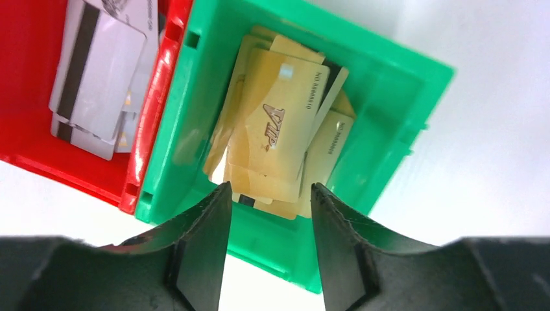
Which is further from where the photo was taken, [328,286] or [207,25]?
[207,25]

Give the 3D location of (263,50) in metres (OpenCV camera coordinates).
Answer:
(-0.007, -0.069, 0.184)

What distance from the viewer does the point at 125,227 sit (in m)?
0.262

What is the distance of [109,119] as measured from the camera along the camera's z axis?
209mm

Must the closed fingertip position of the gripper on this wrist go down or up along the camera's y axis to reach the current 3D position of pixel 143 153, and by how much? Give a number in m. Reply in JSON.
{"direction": "up", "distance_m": 0.018}

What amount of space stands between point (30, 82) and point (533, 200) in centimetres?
37.9

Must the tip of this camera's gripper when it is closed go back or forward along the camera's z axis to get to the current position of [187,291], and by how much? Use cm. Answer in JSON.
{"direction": "back", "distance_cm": 7.8}

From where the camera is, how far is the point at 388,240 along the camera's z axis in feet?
0.246

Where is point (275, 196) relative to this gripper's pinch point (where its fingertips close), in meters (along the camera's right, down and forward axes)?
(0.003, 0.014, 0.067)

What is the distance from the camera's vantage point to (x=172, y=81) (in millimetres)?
138

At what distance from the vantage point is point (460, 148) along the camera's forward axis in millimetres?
210

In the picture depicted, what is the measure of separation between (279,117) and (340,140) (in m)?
0.047

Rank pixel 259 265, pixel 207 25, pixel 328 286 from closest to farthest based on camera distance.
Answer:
1. pixel 328 286
2. pixel 207 25
3. pixel 259 265

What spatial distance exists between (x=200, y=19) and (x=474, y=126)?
0.660 ft

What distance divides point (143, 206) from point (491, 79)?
0.244 m

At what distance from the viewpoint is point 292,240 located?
22.1cm

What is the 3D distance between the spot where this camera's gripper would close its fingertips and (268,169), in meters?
0.060

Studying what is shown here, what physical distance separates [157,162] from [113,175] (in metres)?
0.087

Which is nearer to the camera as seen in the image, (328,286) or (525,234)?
(328,286)

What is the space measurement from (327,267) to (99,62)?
0.662ft

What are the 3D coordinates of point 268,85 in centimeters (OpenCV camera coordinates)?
(-0.4, -4.7, 18.8)

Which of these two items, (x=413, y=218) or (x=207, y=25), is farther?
(x=413, y=218)

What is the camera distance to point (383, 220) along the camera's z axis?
0.768 ft

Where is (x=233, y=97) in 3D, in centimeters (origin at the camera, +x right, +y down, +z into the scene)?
(-2.9, -4.2, 19.9)

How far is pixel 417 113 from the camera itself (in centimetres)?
13.1

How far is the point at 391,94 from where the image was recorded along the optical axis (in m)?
0.155

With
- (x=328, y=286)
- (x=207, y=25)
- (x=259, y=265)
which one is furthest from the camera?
(x=259, y=265)
